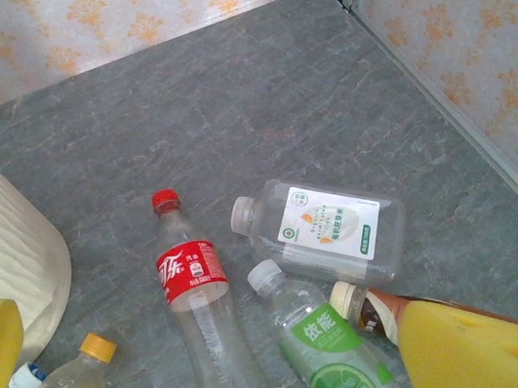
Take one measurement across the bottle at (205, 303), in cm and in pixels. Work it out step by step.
Real size ≈ 5.4 cm
Edges: (174, 314), (230, 296)
Apparent size = √((230 - 174)² + (314 - 296)²) = 59 px
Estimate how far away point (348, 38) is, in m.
0.563
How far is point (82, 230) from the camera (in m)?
0.475
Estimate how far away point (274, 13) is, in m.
0.629
